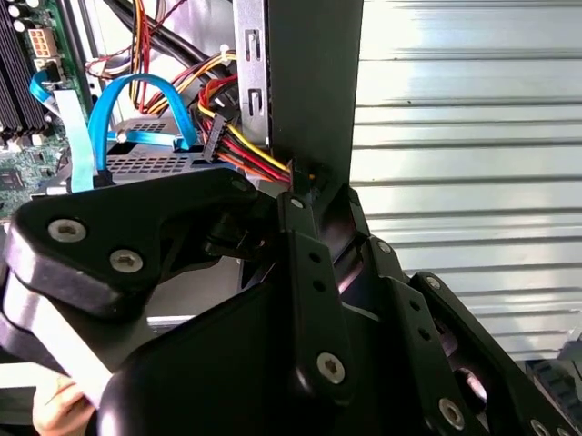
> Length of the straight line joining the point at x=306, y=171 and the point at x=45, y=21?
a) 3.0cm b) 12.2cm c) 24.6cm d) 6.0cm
c
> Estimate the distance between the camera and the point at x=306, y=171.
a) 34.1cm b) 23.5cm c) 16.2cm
c
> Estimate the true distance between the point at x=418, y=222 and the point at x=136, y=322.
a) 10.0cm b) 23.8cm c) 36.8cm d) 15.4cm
c
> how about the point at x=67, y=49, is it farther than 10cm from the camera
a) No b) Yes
b
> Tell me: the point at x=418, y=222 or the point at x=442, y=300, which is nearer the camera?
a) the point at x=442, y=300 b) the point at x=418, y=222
a
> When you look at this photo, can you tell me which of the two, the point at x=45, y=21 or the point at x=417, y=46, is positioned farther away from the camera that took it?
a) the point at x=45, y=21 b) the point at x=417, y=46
b
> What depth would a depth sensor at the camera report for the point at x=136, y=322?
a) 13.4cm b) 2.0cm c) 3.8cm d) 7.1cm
d
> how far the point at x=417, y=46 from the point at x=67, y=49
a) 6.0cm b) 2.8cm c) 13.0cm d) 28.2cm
d
